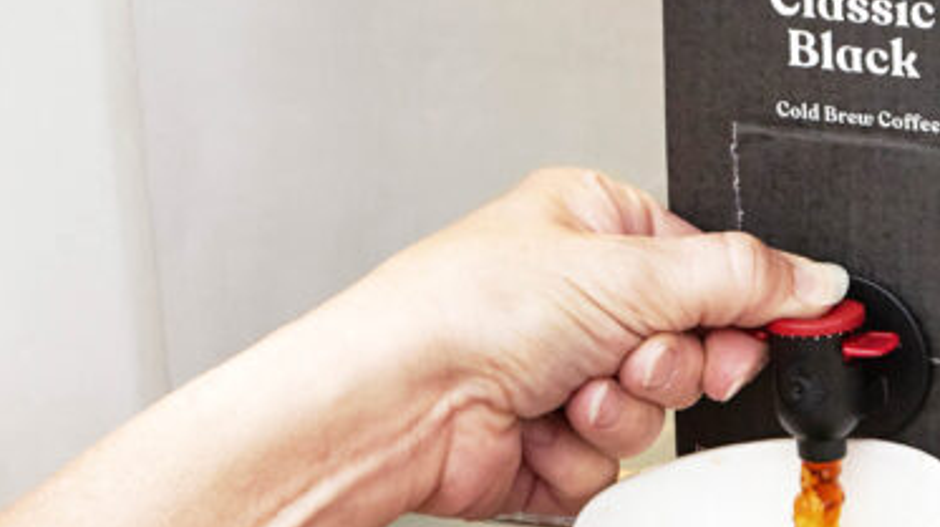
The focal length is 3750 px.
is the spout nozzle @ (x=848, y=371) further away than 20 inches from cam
yes
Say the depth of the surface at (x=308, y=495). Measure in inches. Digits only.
33.3
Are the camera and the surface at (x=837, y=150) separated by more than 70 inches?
no
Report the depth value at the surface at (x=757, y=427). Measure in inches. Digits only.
32.8
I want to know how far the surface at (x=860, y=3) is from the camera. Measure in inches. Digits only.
31.1
